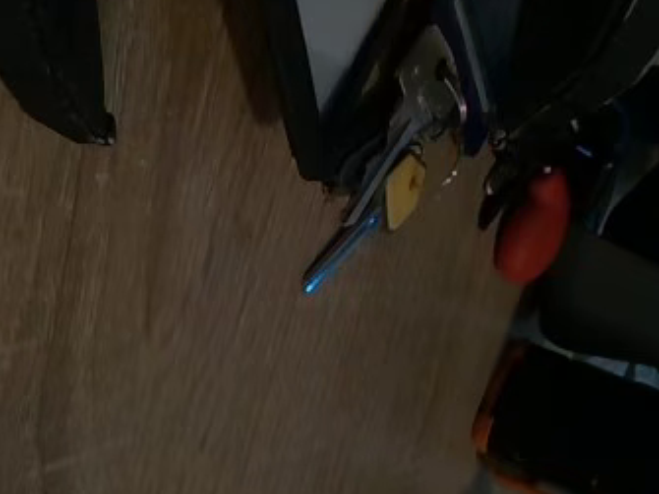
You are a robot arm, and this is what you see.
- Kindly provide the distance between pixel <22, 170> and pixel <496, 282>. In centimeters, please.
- ~25.9 centimeters.
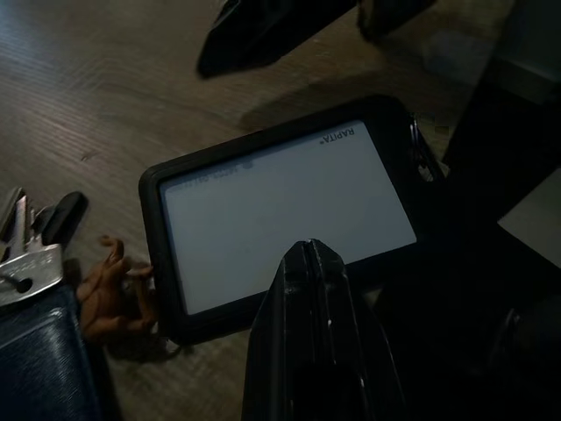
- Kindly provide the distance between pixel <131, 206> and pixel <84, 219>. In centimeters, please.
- ~2.2 centimeters.
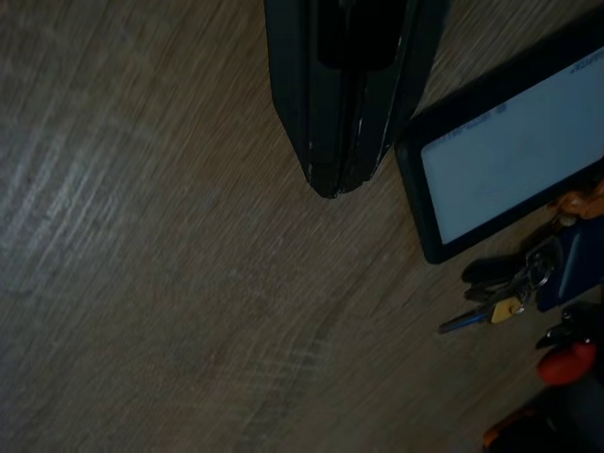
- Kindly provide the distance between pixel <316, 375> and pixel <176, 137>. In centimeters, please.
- ~14.2 centimeters.
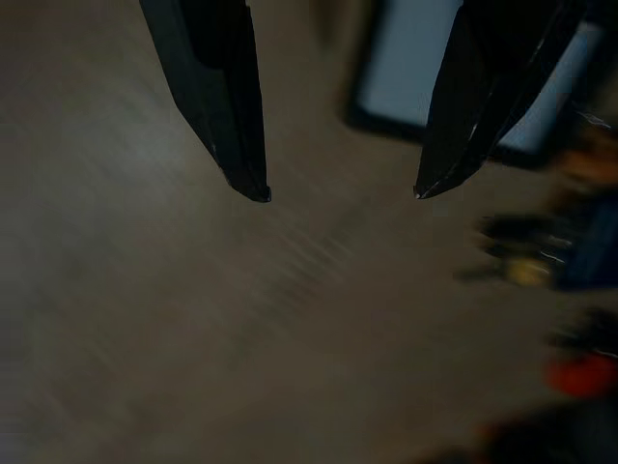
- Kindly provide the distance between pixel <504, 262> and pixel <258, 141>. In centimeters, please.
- ~20.7 centimeters.
